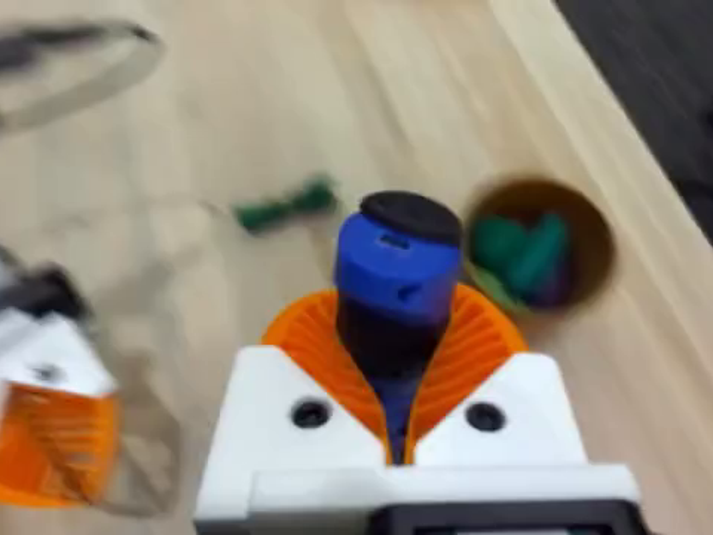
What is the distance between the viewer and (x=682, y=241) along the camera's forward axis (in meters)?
0.57

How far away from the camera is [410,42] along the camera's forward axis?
641 mm

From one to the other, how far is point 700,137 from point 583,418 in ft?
5.01

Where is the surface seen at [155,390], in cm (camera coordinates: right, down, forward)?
(-17.0, 10.4, 47.0)

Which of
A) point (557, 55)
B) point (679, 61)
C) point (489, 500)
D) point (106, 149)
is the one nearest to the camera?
point (489, 500)

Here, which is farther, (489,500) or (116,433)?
(116,433)

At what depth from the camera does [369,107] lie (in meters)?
0.60

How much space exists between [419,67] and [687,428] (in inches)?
18.46

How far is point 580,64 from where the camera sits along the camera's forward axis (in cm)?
65.2

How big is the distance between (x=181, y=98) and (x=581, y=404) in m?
0.51

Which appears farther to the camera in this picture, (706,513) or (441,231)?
(706,513)

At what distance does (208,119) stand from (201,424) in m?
0.31

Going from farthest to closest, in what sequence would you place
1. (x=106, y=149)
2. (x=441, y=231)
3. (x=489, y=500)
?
(x=106, y=149) → (x=441, y=231) → (x=489, y=500)

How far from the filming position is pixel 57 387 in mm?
292

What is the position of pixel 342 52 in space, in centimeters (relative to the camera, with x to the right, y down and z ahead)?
(-1.6, -24.8, 62.5)

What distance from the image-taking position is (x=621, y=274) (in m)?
0.55

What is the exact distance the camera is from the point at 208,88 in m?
0.59

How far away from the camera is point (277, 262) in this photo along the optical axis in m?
0.52

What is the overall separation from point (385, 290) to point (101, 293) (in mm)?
426

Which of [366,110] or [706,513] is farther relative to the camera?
[366,110]

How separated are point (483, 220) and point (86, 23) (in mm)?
486

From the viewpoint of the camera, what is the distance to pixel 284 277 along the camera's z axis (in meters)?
0.52

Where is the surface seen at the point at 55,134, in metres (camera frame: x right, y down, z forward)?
(-0.301, -0.134, 0.557)
